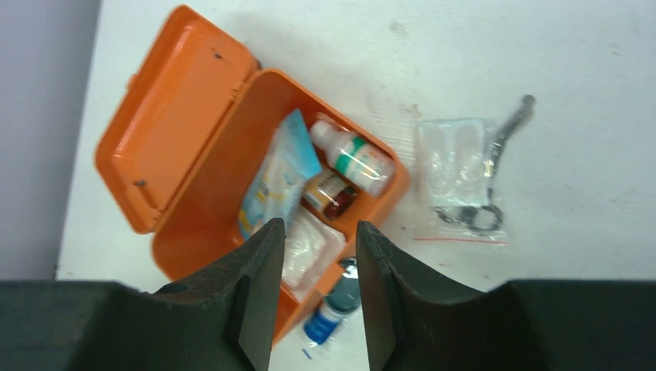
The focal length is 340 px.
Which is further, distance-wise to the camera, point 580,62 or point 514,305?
point 580,62

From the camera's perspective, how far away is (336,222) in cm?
38.2

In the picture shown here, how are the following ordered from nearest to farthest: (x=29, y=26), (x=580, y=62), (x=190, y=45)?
(x=580, y=62) → (x=190, y=45) → (x=29, y=26)

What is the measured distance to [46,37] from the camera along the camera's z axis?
508 mm

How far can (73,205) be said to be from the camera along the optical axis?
537mm

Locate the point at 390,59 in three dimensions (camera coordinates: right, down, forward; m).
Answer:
(0.072, -0.140, 0.375)

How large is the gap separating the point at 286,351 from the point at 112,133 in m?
0.337

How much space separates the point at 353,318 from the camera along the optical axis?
37.9cm

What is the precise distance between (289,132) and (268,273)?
254 millimetres

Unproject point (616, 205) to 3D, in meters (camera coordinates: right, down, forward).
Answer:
(0.264, 0.019, 0.301)

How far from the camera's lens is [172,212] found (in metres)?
0.317

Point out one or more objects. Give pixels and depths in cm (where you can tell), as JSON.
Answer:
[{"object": "open medicine kit", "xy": [177, 116], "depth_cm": 36.8}, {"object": "small blue-capped bottle", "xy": [329, 316]}]

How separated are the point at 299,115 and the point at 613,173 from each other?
0.987ft

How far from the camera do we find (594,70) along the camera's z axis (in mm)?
310

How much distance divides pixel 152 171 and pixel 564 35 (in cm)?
44.7

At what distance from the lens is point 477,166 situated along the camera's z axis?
1.115 ft

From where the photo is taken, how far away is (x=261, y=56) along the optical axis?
1.414 ft

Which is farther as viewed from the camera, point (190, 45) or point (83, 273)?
point (83, 273)
